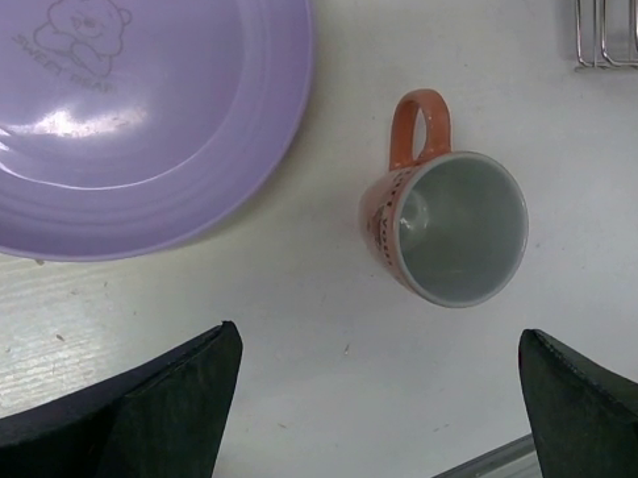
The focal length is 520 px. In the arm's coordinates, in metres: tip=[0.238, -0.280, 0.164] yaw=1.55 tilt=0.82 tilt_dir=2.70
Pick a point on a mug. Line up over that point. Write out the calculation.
Mug: pixel (445, 219)
Spot straight below the gripper: (278, 268)
Error right in the image ≈ 0.091 m
Error up in the image ≈ 0.028 m
Image right, in the arm's axes = (cos(yaw), sin(yaw)) = (cos(1.55), sin(1.55)) = (0.021, 1.000)
Image up, in the arm's axes = (-sin(yaw), cos(yaw)) = (-1.000, 0.021)
Move = error right × image right + error up × image up = 0.091 × (0.021, 1.000) + 0.028 × (-1.000, 0.021) = (-0.026, 0.092) m
Target = tip + move = (0.238, -0.280) + (-0.026, 0.092) = (0.212, -0.188) m
Distance to move = √((-0.026)² + 0.092²) = 0.096 m
Lined up before the move (within 0.02 m)? 0.096 ≥ 0.02, so no
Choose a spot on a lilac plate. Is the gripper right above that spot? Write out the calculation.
Lilac plate: pixel (144, 80)
Spot straight below the gripper: (278, 268)
Error right in the image ≈ -0.063 m
Error up in the image ≈ 0.093 m
Image right, in the arm's axes = (cos(yaw), sin(yaw)) = (cos(1.55), sin(1.55)) = (0.021, 1.000)
Image up, in the arm's axes = (-sin(yaw), cos(yaw)) = (-1.000, 0.021)
Move = error right × image right + error up × image up = -0.063 × (0.021, 1.000) + 0.093 × (-1.000, 0.021) = (-0.094, -0.061) m
Target = tip + move = (0.238, -0.280) + (-0.094, -0.061) = (0.144, -0.341) m
Distance to move = √((-0.094)² + (-0.061)²) = 0.112 m
Lined up (within 0.02 m)? 0.112 ≥ 0.02, so no
